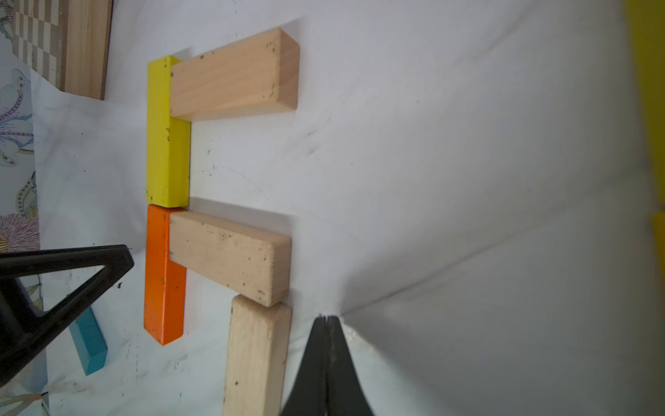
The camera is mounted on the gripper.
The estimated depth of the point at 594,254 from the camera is 64 millimetres.
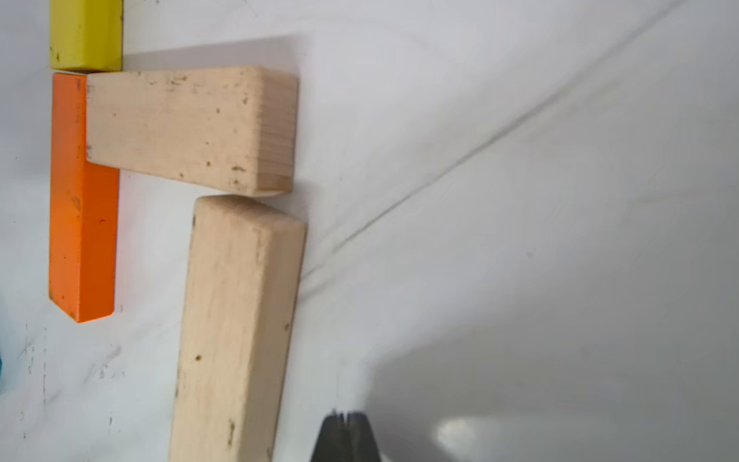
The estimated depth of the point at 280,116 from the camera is 100 millimetres.
